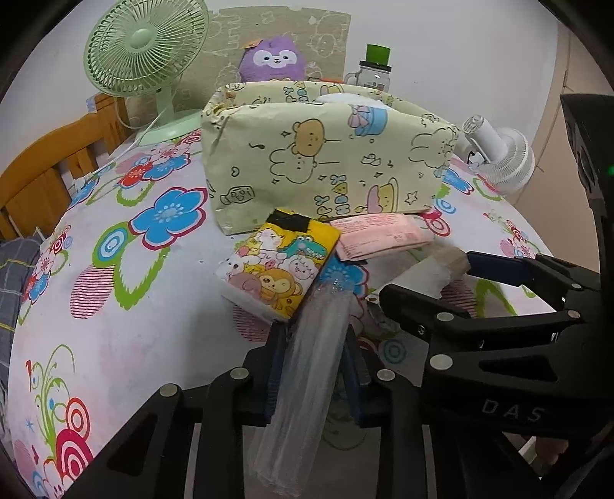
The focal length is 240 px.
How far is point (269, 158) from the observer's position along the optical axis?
12.8 centimetres

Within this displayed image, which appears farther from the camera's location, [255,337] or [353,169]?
[353,169]

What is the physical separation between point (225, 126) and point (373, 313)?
0.447ft

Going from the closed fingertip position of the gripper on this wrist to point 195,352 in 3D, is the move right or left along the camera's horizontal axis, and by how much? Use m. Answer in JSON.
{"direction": "left", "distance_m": 0.066}

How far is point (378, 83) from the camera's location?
380 mm

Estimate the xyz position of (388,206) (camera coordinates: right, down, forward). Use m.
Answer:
(0.069, -0.054, 0.192)

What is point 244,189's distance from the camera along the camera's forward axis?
0.467ft

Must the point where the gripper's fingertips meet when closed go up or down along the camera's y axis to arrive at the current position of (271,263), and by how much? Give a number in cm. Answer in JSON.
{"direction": "up", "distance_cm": 3.8}

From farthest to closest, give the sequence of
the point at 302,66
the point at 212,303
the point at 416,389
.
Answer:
the point at 302,66 > the point at 212,303 > the point at 416,389

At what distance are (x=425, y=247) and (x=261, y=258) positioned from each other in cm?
13.9

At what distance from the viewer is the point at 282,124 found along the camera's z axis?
0.368 ft

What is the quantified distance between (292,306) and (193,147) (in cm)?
32.2

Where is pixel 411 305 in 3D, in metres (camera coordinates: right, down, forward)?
(0.049, 0.018, 0.104)

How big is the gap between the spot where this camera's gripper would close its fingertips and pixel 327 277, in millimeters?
44

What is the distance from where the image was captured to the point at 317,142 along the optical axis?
12.7 cm

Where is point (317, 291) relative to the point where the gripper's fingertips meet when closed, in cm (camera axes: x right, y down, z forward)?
(0.5, -2.0, 1.6)

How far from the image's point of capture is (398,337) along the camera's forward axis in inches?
5.34

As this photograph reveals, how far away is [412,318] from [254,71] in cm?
50.7

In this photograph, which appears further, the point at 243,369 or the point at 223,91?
the point at 223,91

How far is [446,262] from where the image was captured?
143mm

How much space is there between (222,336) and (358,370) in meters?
0.085

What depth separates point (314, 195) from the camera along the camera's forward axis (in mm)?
162

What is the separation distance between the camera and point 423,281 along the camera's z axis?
0.434 feet

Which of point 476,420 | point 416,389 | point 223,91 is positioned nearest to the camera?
point 476,420

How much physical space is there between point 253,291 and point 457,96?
0.899m

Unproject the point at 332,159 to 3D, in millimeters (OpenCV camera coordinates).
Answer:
(15, -70, 140)
